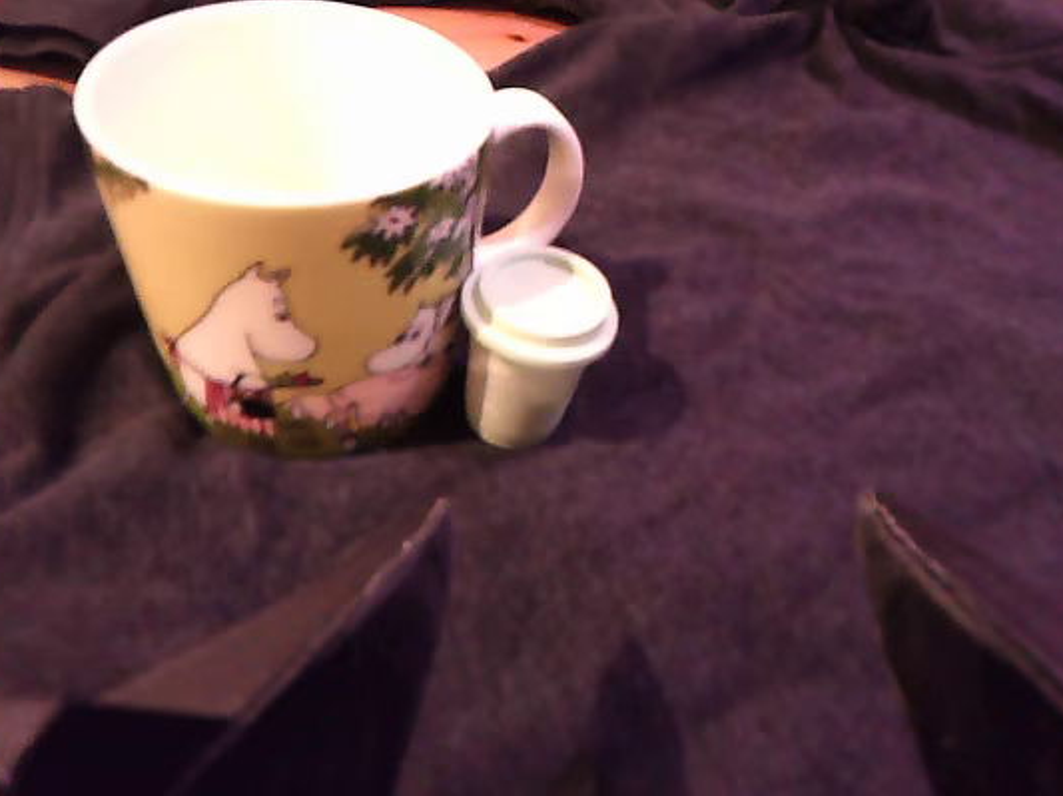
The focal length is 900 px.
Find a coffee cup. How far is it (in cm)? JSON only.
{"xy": [288, 148], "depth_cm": 22.4}
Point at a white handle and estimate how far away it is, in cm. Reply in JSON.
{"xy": [523, 108], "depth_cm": 22.1}
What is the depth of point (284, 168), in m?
0.223
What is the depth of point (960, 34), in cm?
41.8
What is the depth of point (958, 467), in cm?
23.8
